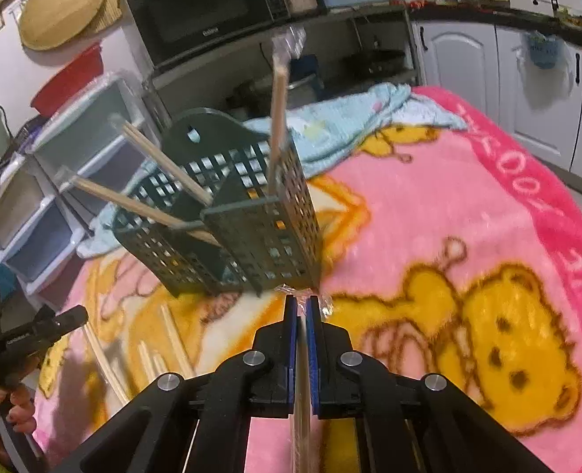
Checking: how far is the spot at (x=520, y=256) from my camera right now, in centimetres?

18.0

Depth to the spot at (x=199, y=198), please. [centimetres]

24.8

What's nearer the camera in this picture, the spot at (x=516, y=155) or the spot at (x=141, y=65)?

spot at (x=516, y=155)

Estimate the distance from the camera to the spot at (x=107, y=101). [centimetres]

55.6

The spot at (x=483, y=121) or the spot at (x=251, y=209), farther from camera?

spot at (x=483, y=121)

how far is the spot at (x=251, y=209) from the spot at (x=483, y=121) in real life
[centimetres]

42.0

